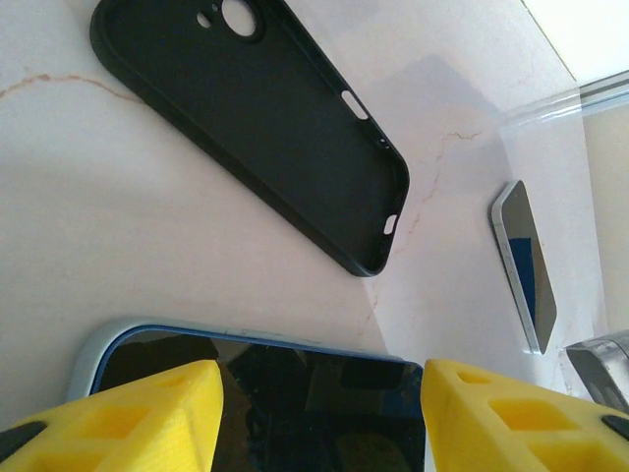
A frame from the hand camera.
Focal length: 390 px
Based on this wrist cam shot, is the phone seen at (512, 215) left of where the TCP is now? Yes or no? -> No
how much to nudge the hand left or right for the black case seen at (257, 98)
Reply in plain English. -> Relative to the jaws, the side-to-side position of the black case seen at (257, 98) is 2.5 centimeters to the left.
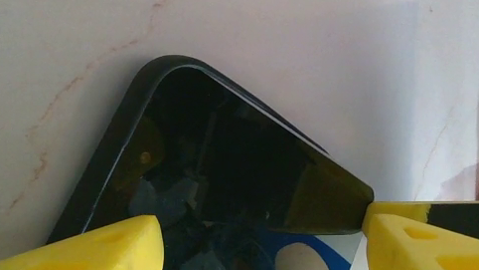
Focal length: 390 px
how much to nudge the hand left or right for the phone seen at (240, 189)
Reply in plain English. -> Relative to the jaws, the side-to-side position of the phone seen at (240, 189) is 0.7 centimeters to the left.
